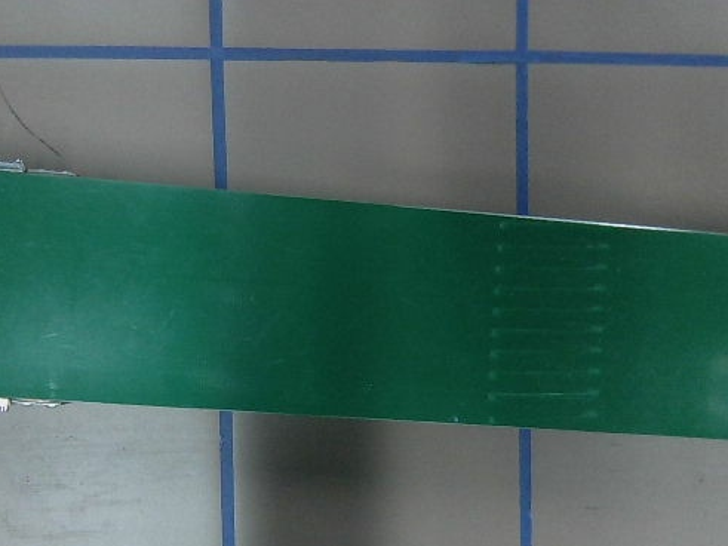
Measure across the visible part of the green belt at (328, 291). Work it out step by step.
Physical size ~ 14.6 cm
Edge pixels: (321, 415), (333, 203)
Size in the image = sqrt((333 - 321)**2 + (415 - 203)**2) = 212 px
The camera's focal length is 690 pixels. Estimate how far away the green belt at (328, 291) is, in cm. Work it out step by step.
Depth = focal length * physical size / size in the image = 690 * 14.6 / 212 = 47.5 cm
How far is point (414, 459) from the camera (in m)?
0.551
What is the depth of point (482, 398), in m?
0.482
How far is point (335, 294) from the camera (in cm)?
47.4
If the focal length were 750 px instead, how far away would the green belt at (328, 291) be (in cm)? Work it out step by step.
Depth = focal length * physical size / size in the image = 750 * 14.6 / 212 = 51.7 cm
